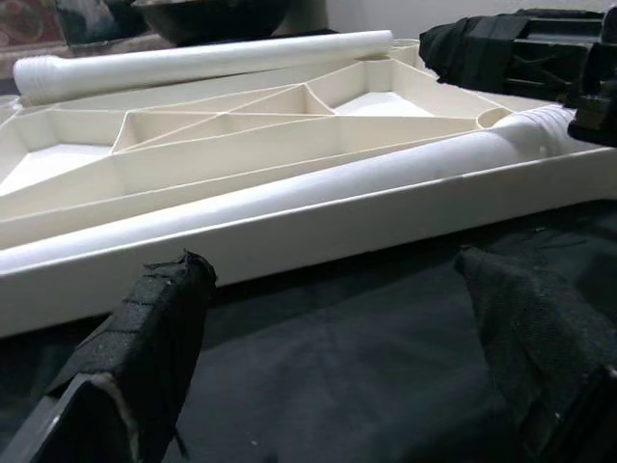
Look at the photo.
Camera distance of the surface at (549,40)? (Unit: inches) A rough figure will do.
6 in.
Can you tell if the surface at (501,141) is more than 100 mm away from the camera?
Yes.
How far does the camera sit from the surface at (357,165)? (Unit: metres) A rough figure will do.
0.21 m.
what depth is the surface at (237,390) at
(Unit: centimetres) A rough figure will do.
15 cm.
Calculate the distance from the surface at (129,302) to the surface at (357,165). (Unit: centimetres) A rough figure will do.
16 cm.
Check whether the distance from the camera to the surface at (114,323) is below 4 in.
Yes.
